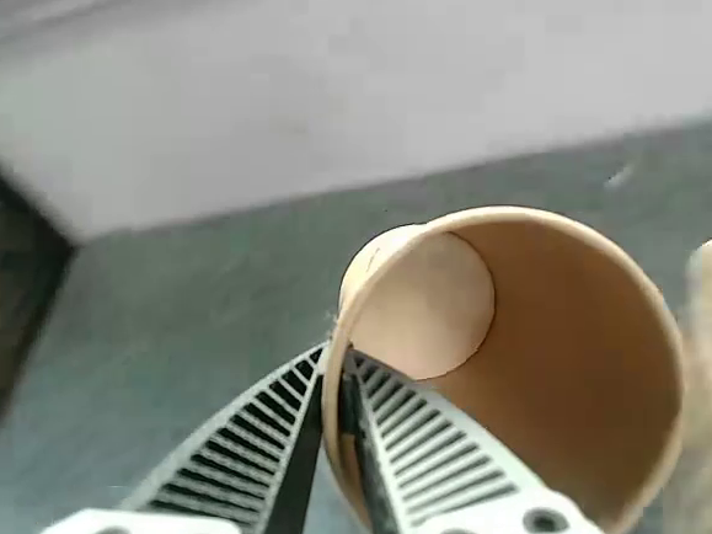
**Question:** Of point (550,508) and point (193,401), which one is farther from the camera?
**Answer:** Between point (193,401) and point (550,508), the greater distance from the camera belongs to point (193,401).

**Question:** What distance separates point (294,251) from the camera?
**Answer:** The photo places point (294,251) at a depth of 519 mm.

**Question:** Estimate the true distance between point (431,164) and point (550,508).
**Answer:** A string stretched from point (431,164) to point (550,508) would measure 532 mm.

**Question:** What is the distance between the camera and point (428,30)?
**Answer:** The camera is separated from point (428,30) by 464 mm.

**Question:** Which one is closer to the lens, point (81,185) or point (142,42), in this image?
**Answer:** Checking point (81,185) against point (142,42), the one with less depth is point (142,42).

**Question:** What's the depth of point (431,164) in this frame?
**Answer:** Looking through the camera, point (431,164) is about 585 mm away.

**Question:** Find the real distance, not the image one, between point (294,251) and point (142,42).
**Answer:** In the real scene, point (294,251) and point (142,42) are separated by 226 mm, point to point.

